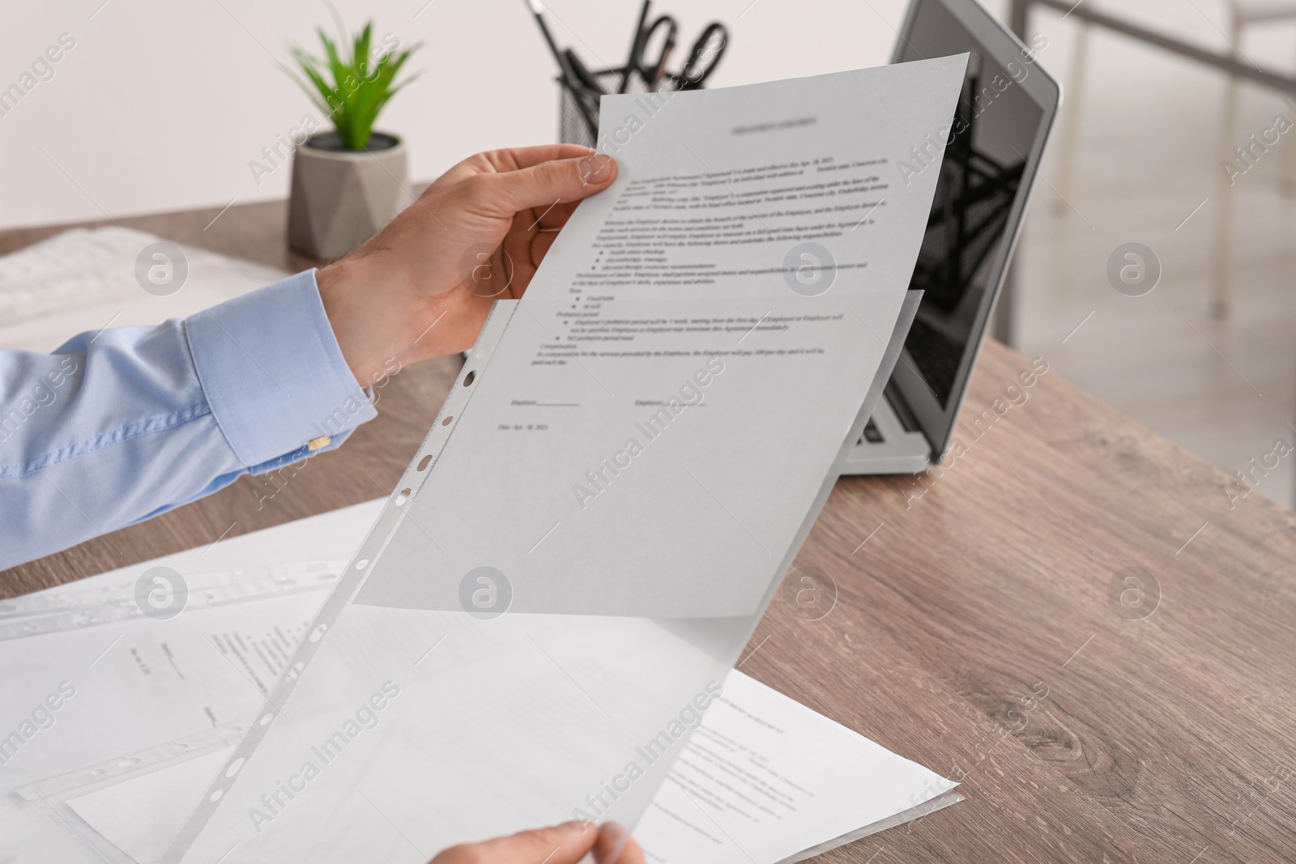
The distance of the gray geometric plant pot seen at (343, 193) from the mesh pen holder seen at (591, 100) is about 20.4 centimetres.
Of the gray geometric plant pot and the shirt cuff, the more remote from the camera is the gray geometric plant pot.
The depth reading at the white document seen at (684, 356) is 69.0 centimetres.
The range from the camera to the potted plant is 116.1 centimetres.
